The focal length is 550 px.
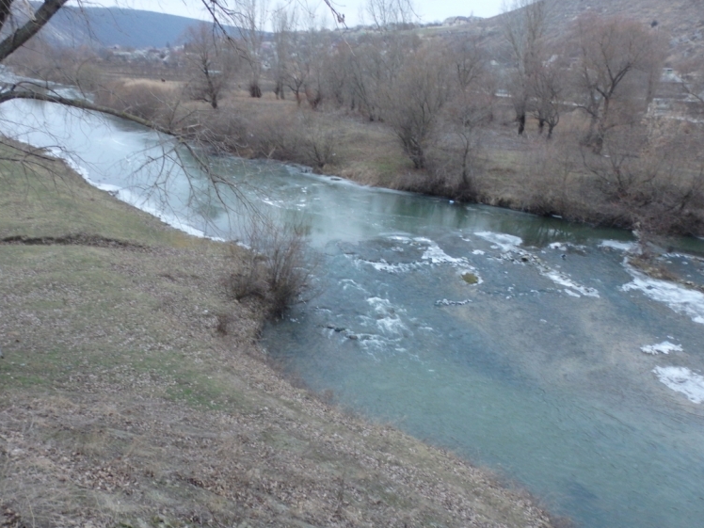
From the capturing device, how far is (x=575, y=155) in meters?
31.4

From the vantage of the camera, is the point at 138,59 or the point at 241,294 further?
the point at 138,59

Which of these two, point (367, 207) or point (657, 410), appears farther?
point (367, 207)

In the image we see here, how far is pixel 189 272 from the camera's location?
17495 mm

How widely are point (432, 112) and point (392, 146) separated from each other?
4782 mm

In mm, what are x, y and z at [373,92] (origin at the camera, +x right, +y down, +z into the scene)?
(1614, -13062, 42260)

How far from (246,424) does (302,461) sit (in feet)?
4.58

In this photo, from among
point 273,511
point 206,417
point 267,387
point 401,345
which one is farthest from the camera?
point 401,345

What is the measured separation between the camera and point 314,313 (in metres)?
16.9

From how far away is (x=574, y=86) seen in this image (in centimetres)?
3579

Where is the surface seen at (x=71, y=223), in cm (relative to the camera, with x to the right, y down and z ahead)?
(-962, -139, 1902)

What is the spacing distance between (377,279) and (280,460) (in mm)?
12084

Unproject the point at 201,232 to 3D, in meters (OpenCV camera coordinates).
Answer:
(-6.02, -1.24, 22.21)

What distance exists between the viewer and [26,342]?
9.98 m

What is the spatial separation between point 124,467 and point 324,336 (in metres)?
9.65

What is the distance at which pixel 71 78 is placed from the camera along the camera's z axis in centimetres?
680

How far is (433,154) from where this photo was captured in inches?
1374

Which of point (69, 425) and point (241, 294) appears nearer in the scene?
point (69, 425)

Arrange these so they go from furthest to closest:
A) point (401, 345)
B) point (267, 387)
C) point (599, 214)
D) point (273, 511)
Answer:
point (599, 214) → point (401, 345) → point (267, 387) → point (273, 511)

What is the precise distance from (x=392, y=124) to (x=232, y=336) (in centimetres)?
2431

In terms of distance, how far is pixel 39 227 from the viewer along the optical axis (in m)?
18.0

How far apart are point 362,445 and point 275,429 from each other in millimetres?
1665

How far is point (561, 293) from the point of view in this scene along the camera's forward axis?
1980 cm
